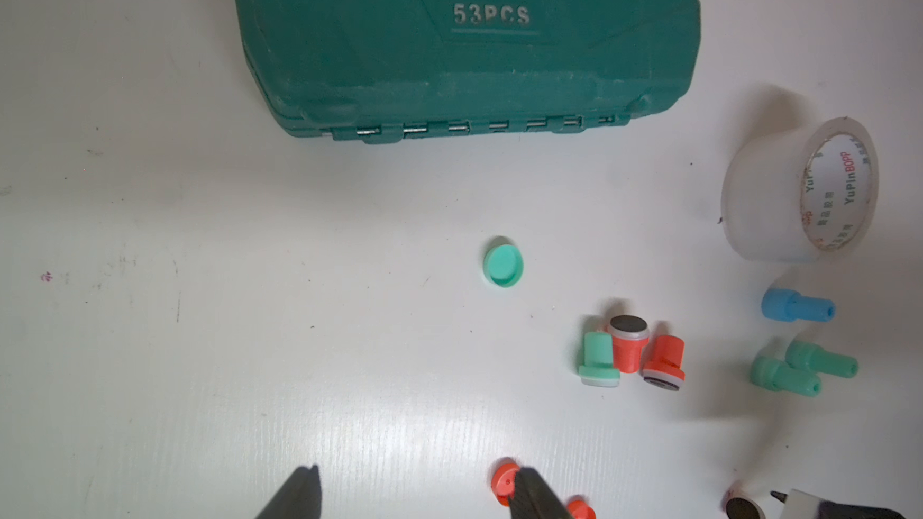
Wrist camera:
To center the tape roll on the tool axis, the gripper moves 26.8 cm to the right and 4.0 cm up.
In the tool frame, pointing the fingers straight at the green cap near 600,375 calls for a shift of 12.7 cm to the right and 7.5 cm down.
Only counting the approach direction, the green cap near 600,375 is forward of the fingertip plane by 13.0 cm.
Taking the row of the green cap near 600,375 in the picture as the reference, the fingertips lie below it.
